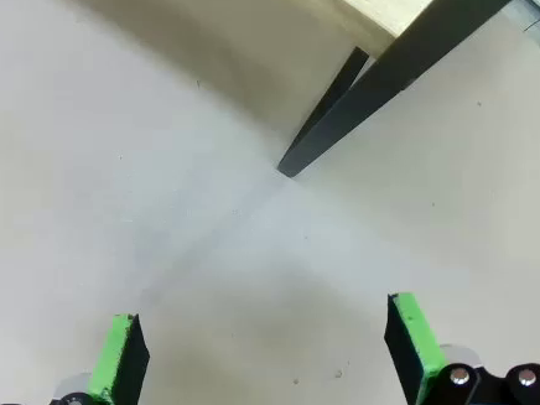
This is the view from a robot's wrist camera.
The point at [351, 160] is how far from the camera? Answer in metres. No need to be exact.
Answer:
0.26
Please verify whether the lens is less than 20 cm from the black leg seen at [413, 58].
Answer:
Yes
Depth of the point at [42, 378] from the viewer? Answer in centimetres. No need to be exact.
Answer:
22
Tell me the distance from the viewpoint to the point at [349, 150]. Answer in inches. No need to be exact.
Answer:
10
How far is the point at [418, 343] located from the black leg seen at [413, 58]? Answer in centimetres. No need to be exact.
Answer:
7
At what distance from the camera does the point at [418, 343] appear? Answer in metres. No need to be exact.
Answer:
0.11
